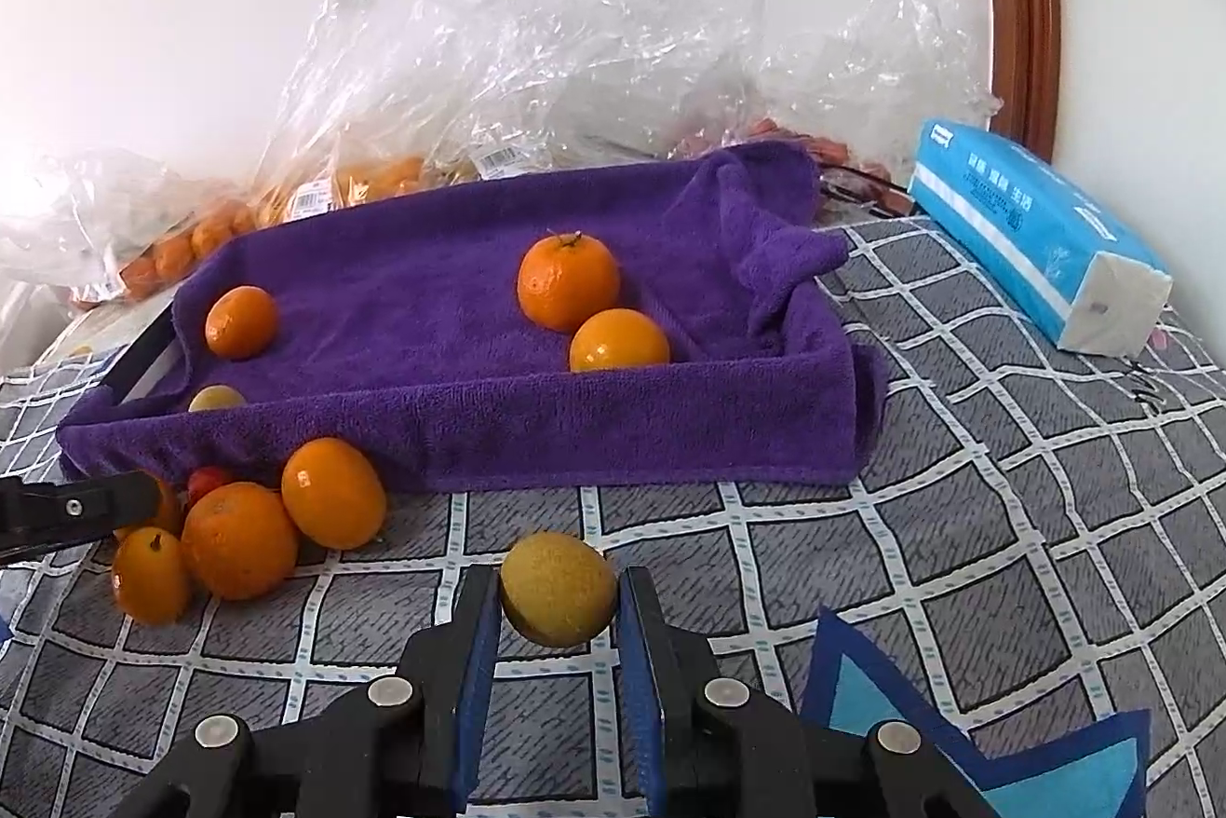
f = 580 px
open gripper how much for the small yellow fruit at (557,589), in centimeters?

2.3 centimeters

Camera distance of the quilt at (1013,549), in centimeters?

12.0 centimeters

